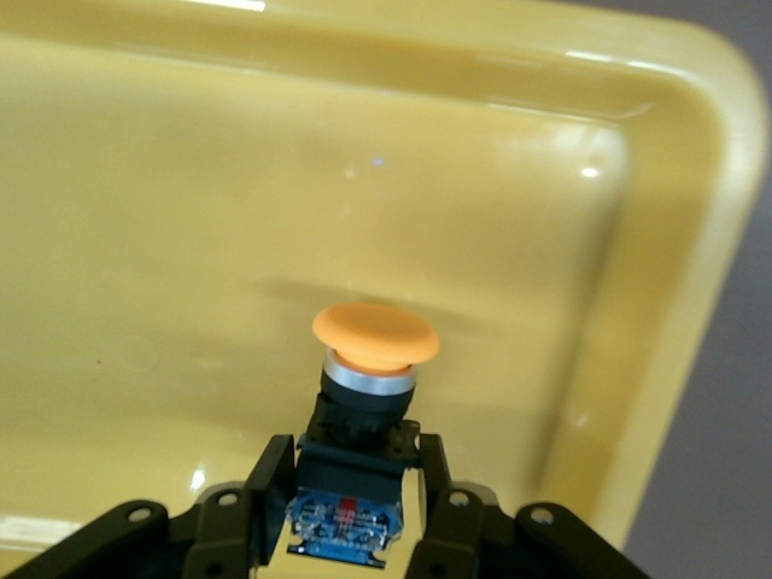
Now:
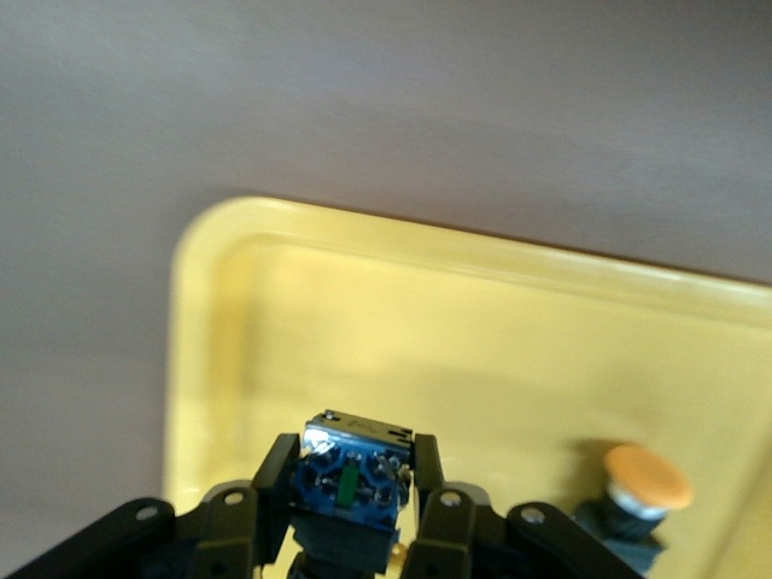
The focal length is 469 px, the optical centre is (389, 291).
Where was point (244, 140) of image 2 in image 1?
out of view
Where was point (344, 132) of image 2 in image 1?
out of view
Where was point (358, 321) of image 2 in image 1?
out of view
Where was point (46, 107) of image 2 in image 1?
out of view
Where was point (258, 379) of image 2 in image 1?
out of view
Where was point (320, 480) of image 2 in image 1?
moved
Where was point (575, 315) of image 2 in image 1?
[260, 106]
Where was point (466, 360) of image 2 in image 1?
[121, 186]
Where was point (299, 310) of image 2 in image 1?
out of view
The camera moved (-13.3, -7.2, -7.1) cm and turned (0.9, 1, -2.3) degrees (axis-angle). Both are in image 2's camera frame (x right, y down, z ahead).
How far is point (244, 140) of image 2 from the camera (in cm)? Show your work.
Match in image 1: out of view, so can't triangulate
Depth ≈ 20.1 cm
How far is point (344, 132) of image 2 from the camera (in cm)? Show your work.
Match in image 1: out of view, so can't triangulate
Depth ≈ 20.0 cm
